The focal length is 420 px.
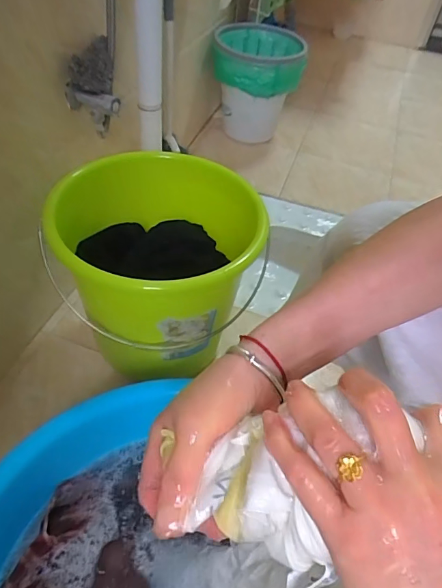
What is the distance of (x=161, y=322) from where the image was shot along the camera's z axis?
22.97 inches

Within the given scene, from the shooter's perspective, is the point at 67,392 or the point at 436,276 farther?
the point at 67,392

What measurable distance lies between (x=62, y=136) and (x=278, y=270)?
59.5 centimetres

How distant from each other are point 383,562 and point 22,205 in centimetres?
63.2

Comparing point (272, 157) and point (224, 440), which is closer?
point (224, 440)

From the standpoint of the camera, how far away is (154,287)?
19.97 inches

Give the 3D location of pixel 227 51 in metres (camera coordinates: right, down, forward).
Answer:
(0.018, -0.646, 1.107)

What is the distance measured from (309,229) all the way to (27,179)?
69.6 centimetres

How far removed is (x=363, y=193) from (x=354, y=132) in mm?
326

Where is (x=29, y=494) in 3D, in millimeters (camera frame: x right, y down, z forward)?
(-236, 246, 519)

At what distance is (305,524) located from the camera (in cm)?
21.7

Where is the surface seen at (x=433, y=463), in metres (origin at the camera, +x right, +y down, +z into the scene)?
(0.102, 0.082, 0.202)

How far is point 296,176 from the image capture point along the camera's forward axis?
4.035 feet

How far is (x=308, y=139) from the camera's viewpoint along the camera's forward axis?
1.336m

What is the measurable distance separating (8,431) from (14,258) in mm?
276

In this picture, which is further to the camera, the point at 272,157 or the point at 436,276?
the point at 272,157

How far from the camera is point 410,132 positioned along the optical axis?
1.490m

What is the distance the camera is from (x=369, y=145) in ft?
4.575

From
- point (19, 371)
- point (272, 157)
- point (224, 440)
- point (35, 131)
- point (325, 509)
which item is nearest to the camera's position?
point (325, 509)

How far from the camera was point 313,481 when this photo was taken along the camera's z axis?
205 millimetres

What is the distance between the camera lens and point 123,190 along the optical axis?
0.690m

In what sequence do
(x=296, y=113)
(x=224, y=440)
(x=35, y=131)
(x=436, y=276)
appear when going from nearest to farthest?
(x=224, y=440)
(x=436, y=276)
(x=35, y=131)
(x=296, y=113)

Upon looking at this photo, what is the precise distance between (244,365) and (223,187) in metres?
0.485
